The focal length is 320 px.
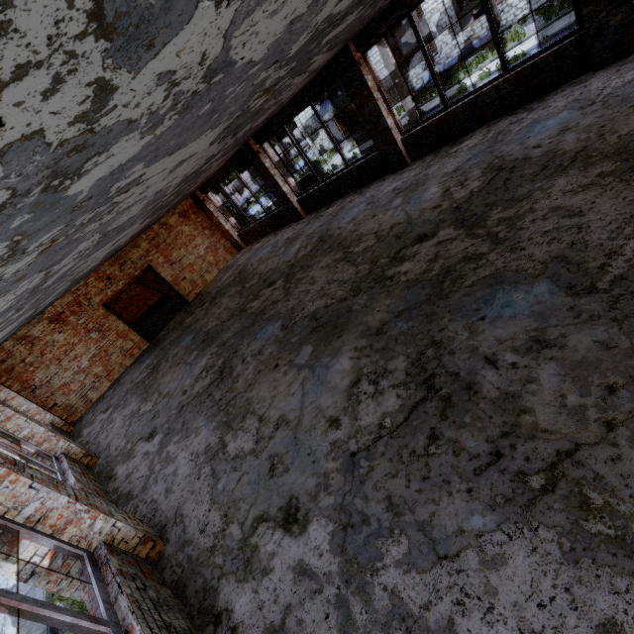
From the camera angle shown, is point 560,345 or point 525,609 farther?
point 560,345

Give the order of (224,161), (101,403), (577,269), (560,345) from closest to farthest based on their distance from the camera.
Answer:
(560,345) < (577,269) < (101,403) < (224,161)

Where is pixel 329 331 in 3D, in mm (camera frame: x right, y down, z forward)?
(198, 229, 5059)

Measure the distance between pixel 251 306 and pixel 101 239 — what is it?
139 inches

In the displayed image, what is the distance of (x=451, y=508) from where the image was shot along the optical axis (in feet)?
7.49

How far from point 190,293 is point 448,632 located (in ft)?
46.0

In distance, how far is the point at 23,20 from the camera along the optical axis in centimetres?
93

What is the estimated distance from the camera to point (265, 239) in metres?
13.7

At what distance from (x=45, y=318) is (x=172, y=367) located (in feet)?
18.5

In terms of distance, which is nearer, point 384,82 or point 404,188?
point 404,188

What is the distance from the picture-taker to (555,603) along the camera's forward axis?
1.68 metres

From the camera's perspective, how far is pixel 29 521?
3039 millimetres

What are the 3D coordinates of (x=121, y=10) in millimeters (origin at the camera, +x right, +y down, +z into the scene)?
(-734, -1150, 1189)

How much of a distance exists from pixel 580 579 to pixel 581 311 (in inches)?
79.0

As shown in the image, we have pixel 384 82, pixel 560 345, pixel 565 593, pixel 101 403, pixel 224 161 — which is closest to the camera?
pixel 565 593

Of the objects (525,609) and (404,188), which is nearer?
(525,609)

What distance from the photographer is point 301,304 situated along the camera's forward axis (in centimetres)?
646

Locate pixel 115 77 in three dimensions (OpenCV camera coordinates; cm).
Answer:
(-99, -117, 156)

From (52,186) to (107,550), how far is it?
3459 millimetres

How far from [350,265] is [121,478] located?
581 centimetres

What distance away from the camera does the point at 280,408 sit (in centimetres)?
437

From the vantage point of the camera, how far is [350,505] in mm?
2760

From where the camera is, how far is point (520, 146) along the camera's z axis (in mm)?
5656
